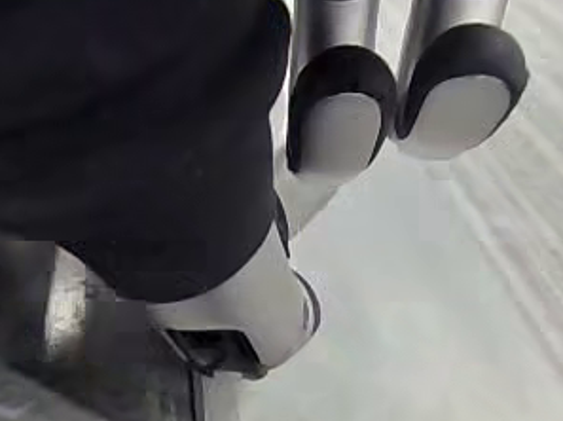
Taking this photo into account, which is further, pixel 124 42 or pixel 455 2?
pixel 455 2

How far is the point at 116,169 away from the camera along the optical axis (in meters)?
0.071

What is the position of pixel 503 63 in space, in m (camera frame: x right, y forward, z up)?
(0.043, 0.123, 0.029)

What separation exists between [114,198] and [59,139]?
0.013m

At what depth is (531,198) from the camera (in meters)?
0.524

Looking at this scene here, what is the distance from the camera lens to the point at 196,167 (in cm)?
7.7

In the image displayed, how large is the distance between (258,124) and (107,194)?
2.3 centimetres

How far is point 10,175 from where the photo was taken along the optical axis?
7.0cm

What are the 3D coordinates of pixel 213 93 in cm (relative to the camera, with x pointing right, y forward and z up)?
(-0.8, 7.1, 1.4)

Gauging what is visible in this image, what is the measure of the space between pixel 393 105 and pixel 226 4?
6.4 cm

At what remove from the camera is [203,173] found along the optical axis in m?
0.079

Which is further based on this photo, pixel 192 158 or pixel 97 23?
pixel 192 158

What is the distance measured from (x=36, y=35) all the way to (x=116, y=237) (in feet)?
0.126

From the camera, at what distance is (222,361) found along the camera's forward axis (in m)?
0.143

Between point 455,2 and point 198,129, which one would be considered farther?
point 455,2

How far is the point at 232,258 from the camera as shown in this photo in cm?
10.5

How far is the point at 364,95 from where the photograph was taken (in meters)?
0.113

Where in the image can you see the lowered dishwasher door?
(435,420)
